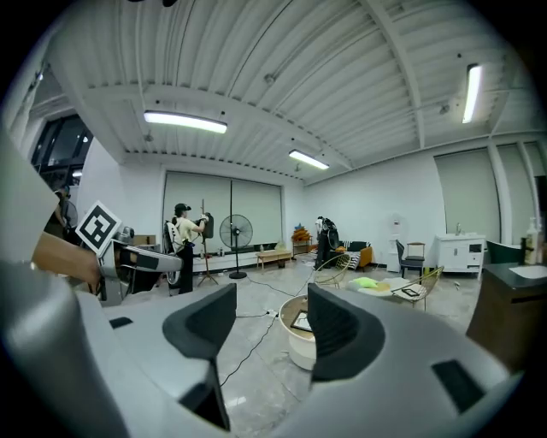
the point at (263, 238) depth estimate = 3.85 m
the point at (383, 284) z distance from camera = 1.42 m
the point at (369, 148) depth estimate = 2.31 m
